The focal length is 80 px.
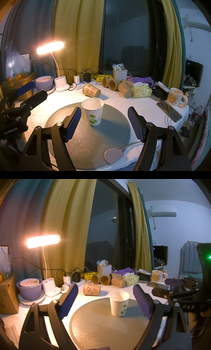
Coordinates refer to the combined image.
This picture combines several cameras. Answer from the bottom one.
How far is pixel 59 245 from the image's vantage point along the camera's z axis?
46.0 cm

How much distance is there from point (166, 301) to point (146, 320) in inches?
7.66

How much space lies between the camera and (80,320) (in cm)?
22.0

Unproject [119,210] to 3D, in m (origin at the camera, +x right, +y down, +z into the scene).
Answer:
(0.268, -0.963, 1.219)

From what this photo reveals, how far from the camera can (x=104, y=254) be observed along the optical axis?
1052 mm

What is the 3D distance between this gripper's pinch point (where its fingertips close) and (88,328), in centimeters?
18.3

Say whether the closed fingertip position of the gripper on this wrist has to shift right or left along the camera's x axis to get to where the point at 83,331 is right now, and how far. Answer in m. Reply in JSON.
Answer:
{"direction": "left", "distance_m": 0.066}

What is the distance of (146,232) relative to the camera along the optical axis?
1.15 m

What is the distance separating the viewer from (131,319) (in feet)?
0.73

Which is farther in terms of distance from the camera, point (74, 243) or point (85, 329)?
point (74, 243)

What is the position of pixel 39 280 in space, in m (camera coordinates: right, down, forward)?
(-0.353, 0.090, 0.325)

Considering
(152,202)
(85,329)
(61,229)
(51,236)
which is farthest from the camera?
(152,202)

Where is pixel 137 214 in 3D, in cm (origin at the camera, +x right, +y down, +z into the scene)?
(53.6, -82.1, 107.4)

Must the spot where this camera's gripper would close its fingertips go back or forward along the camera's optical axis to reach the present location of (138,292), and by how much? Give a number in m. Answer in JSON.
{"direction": "back", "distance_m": 0.032}

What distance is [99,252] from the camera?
951 millimetres

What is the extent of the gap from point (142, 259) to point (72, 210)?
1139 millimetres

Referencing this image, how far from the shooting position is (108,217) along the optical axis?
3.470 feet

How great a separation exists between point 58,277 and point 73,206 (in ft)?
1.60

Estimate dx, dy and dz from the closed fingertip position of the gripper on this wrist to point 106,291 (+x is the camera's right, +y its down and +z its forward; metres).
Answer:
(0.009, 0.129, 0.340)

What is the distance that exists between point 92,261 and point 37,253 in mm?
567

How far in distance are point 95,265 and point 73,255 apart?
377 millimetres

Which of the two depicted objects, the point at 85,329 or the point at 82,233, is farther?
the point at 82,233

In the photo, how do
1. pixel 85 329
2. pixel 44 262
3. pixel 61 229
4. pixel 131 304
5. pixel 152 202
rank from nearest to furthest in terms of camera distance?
pixel 85 329 → pixel 131 304 → pixel 44 262 → pixel 61 229 → pixel 152 202

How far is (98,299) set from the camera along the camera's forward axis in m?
0.37

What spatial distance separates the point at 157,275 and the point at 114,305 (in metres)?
0.46

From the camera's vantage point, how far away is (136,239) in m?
1.15

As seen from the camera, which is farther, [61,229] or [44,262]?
[61,229]
